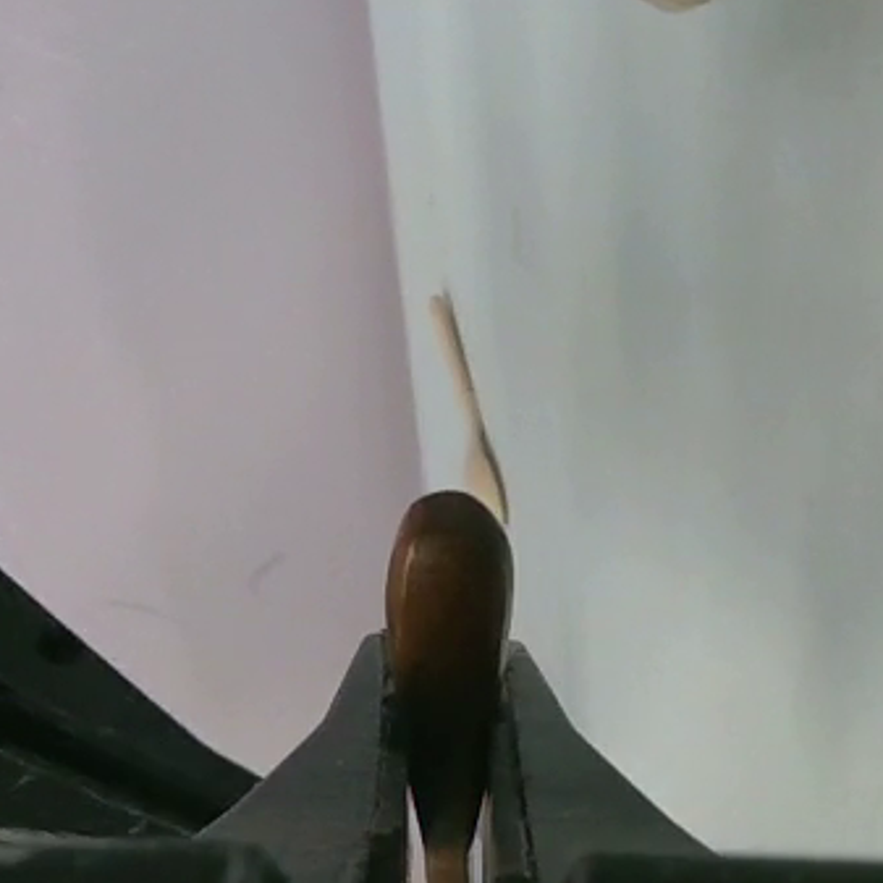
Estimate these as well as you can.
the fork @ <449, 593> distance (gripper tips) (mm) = 44
